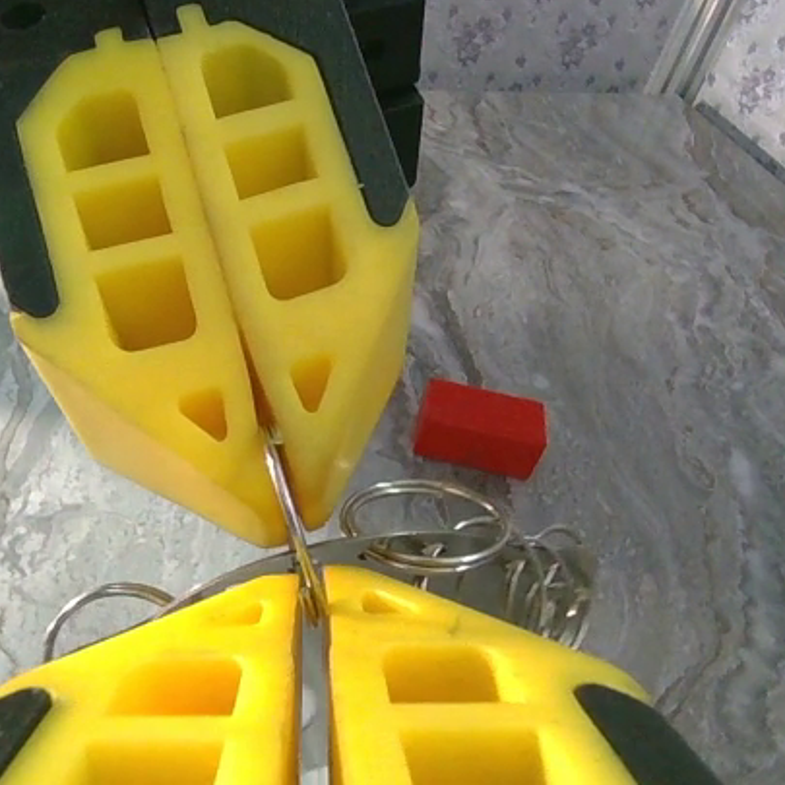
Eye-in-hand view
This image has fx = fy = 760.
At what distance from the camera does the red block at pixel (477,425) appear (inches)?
14.5
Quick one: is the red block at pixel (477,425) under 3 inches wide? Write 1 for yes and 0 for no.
1
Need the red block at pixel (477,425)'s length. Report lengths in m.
0.062
